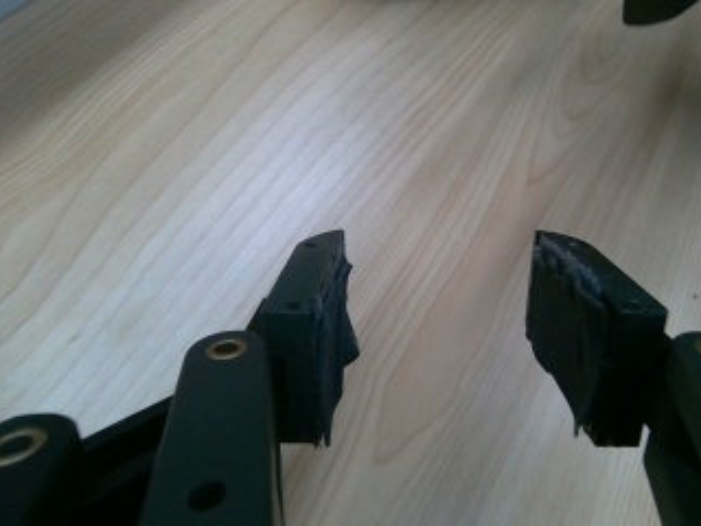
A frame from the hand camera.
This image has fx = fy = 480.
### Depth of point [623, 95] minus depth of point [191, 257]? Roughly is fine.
3 inches.

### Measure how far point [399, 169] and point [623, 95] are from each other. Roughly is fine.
5 inches.

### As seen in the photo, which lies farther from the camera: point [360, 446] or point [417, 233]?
Point [417, 233].

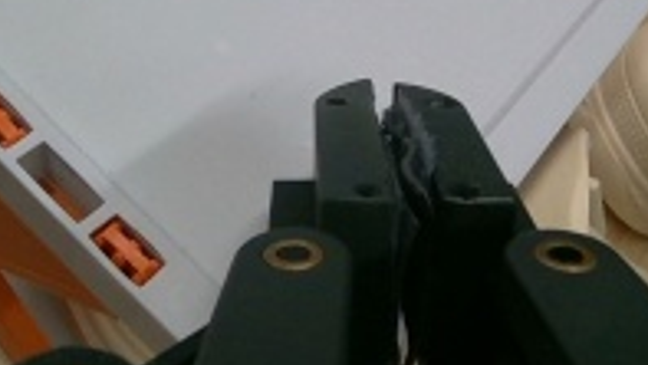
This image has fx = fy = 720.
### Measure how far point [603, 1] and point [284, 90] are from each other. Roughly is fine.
3 inches.

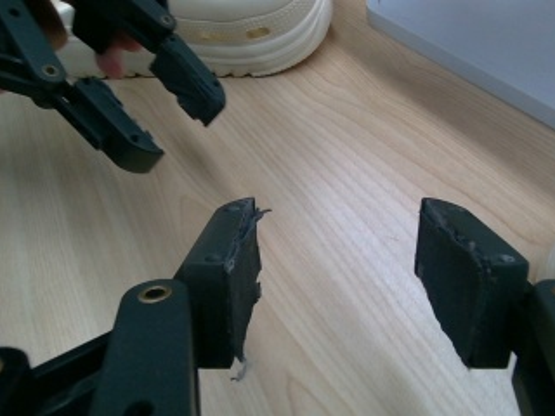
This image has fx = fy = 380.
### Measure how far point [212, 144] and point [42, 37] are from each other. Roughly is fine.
5 inches.

